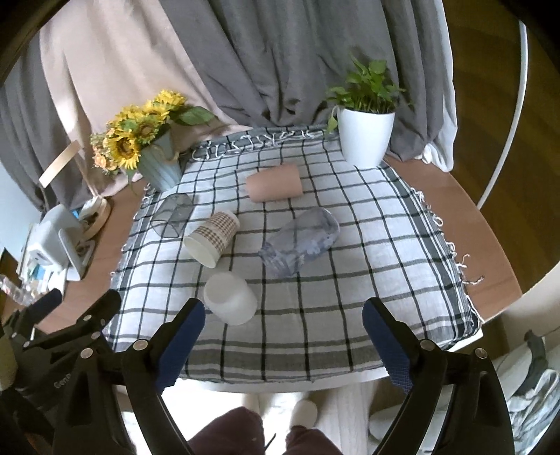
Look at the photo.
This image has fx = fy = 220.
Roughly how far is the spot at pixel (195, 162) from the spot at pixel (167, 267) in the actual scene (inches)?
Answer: 15.5 in
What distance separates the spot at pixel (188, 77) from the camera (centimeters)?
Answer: 44.9 cm
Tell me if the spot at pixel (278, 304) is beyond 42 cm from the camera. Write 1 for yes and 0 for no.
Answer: 0
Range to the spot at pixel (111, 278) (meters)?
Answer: 0.389 m
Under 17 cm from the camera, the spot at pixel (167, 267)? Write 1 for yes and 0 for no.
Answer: 0
